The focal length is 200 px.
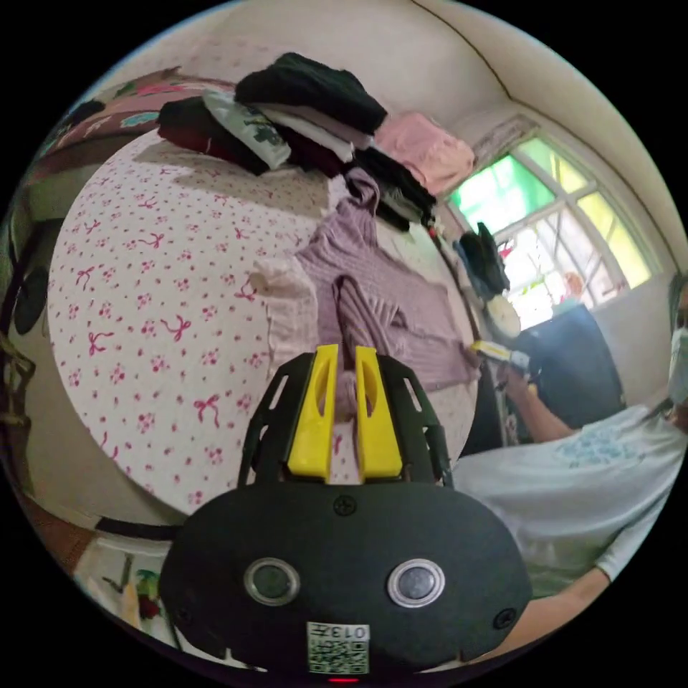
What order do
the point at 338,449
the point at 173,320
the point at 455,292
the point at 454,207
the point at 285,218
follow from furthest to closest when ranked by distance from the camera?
the point at 454,207, the point at 455,292, the point at 285,218, the point at 338,449, the point at 173,320

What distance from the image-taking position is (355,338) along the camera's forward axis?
294mm

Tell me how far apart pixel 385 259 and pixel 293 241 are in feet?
0.876

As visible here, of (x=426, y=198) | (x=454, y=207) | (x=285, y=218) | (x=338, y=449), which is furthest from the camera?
(x=454, y=207)

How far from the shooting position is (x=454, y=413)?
48.2cm

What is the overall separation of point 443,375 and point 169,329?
0.559 m

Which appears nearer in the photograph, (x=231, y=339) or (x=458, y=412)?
(x=231, y=339)

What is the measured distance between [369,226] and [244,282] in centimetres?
39.8

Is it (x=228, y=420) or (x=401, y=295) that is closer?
(x=228, y=420)

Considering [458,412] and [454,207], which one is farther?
[454,207]

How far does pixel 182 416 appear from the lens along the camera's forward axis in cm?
15.4

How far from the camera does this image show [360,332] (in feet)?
0.982

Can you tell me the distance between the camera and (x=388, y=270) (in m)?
0.490

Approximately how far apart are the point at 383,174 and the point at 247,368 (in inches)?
28.62

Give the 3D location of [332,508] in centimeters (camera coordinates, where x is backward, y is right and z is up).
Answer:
(-4.5, -0.4, -4.3)

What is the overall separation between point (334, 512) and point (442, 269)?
42.33 inches

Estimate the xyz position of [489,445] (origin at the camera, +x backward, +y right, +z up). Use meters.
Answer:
(-0.711, 0.642, -0.428)

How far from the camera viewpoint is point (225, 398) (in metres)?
0.189

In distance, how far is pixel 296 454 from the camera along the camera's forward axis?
6.5 cm

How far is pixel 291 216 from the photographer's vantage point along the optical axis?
0.342m

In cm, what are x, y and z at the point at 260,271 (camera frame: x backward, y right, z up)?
(-24.1, -11.3, 10.4)

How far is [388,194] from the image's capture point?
0.542 m

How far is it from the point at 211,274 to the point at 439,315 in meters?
0.622
